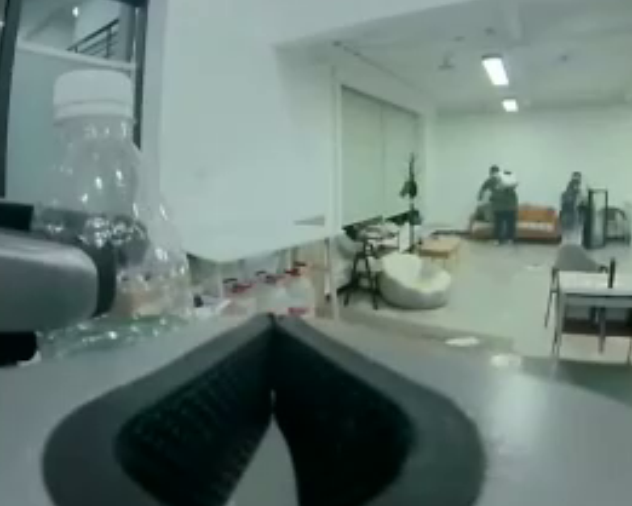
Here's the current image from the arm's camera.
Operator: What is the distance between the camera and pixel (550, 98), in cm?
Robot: 533 centimetres
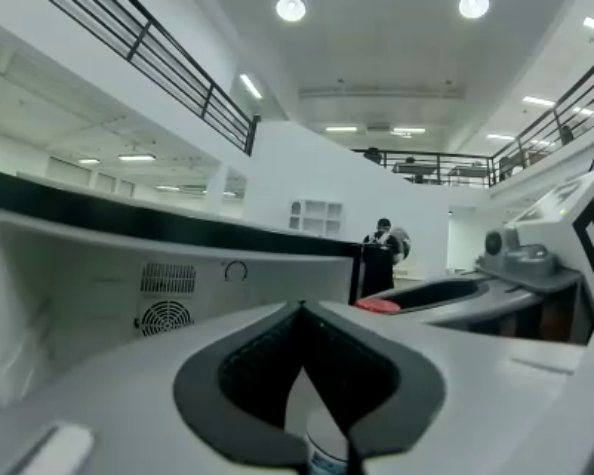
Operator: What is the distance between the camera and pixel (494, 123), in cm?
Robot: 499 centimetres
